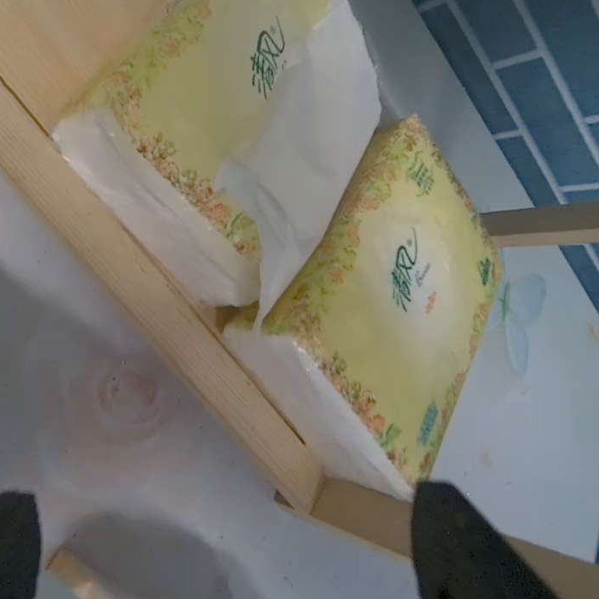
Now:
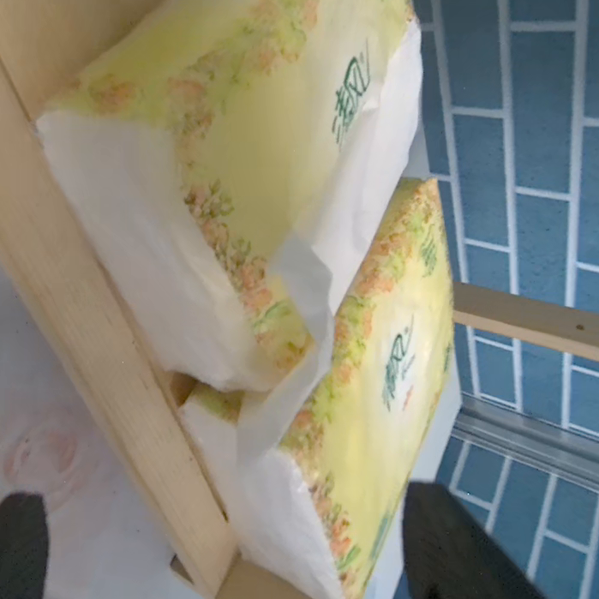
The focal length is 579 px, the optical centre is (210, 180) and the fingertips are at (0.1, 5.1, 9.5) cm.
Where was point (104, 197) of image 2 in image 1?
[106, 173]
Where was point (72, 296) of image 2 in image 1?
[109, 253]
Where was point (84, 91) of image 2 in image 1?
[72, 105]
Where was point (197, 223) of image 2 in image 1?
[152, 164]
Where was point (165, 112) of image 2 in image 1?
[104, 95]
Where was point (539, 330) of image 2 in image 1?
[587, 228]
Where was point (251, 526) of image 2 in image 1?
[317, 438]
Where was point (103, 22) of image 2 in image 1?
[90, 65]
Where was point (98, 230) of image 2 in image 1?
[111, 200]
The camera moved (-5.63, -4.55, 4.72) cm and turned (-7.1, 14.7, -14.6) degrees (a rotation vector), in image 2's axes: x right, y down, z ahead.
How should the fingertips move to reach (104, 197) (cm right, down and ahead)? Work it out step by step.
Same point in image 1: (106, 173)
Lens distortion: small
Without the rotation = (106, 173) rotated by (7.1, -14.7, 14.6) degrees = (-44, 49)
Shift in x = -44 - 104 = -148 px
Pixels from centre = -44 - 210 = -254 px
Depth = (focal length * move right - pixels from centre * move ahead) / shift = (579 * (-5.63) - (-254) * 4.72) / (-148) = (-3259.77 - (-1198.88)) / (-148) = -2060.89 / (-148) = 13.9 cm
Right of the camera = (x - centre x) * depth / focal length = (104 - 210) * 13.9 / 579 = -2.5 cm
Down from the camera = (y - centre y) * depth / focal length = (197 - 180) * 13.9 / 579 = 0.4 cm
From the fingertips = (right, down, depth) - fingertips = (-2.5, 0.4, 13.9) - (0.1, 5.1, 9.5) = (-2.6, -4.7, 4.4) cm
If I closed now, would that point be between the fingertips? no
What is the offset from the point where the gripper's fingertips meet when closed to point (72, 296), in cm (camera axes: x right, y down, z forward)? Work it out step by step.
Same point in image 1: (109, 253)
Lens distortion: small
Without the rotation = (109, 253) rotated by (7.1, -14.7, 14.6) degrees = (-60, 134)
Shift in y = 134 - 296 = -162 px
Pixels from centre = 134 - 180 = -46 px
Depth = (focal length * move down - pixels from centre * move ahead) / shift = (579 * (-4.55) - (-46) * 4.72) / (-162) = (-2634.45 - (-217.12)) / (-162) = -2417.33 / (-162) = 14.9 cm
Right of the camera ~ -3.6 cm
Down from the camera ~ 2.8 cm
From the fingertips = (right, down, depth) - fingertips = (-3.6, 2.8, 14.9) - (0.1, 5.1, 9.5) = (-3.7, -2.3, 5.4) cm
If I closed now, would that point be between the fingertips? no
